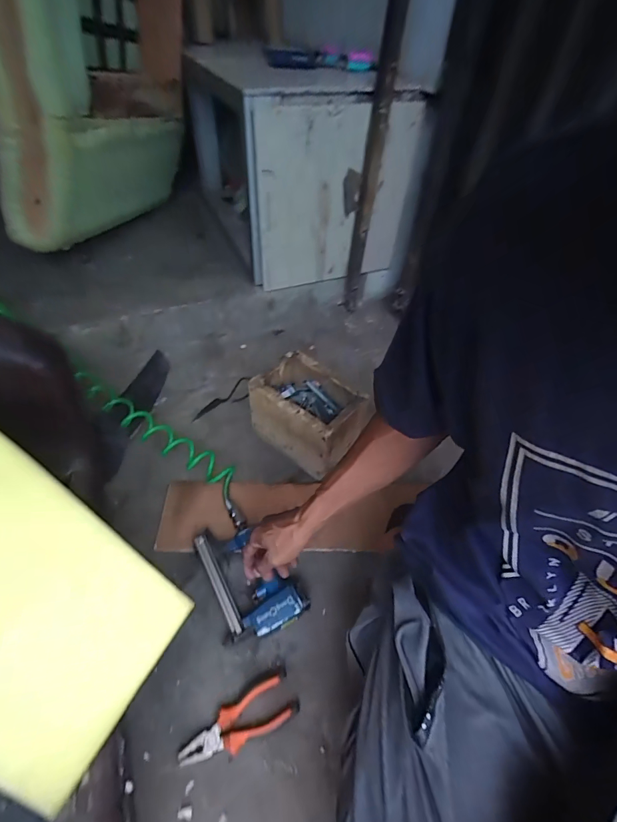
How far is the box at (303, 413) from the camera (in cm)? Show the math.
Endpoints: (252, 377), (348, 449)
Real span ≈ 24.6 cm
Span in the image = √((348 - 252)² + (449 - 377)²) = 120 px
Focal length ≈ 370 px
Distance = focal length × real span / span in the image = 370 × 24.6 / 120 = 75.8 cm
